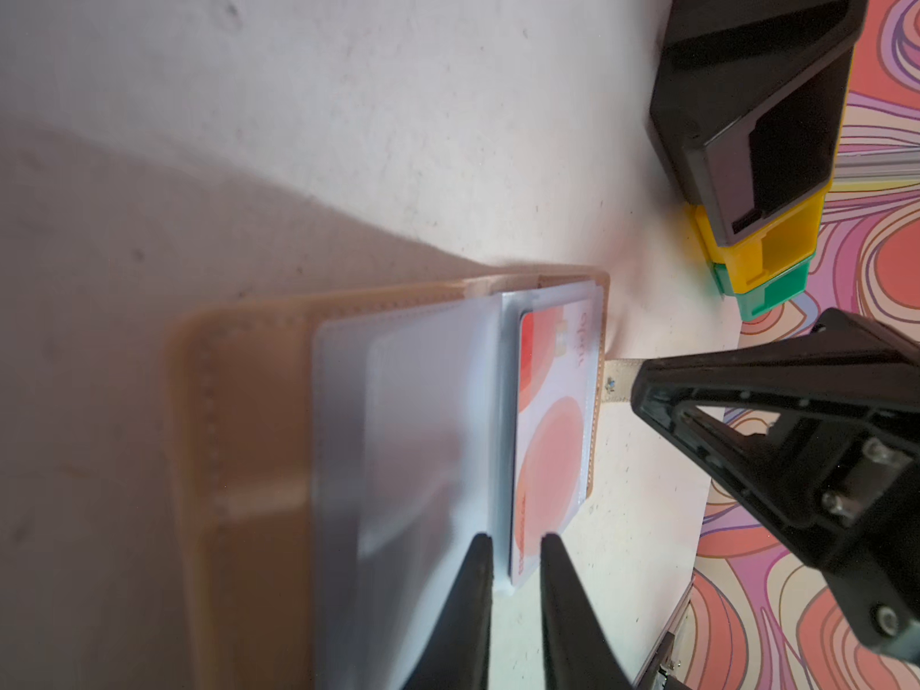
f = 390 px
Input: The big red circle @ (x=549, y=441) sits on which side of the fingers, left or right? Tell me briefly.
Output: Right!
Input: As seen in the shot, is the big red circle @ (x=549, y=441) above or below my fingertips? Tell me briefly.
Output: The big red circle @ (x=549, y=441) appears above the fingertips in the shot.
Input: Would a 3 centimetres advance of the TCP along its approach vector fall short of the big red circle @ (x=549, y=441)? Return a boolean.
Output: True
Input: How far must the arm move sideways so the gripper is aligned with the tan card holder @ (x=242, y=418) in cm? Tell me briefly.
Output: Estimate: 4.5 centimetres to the left.
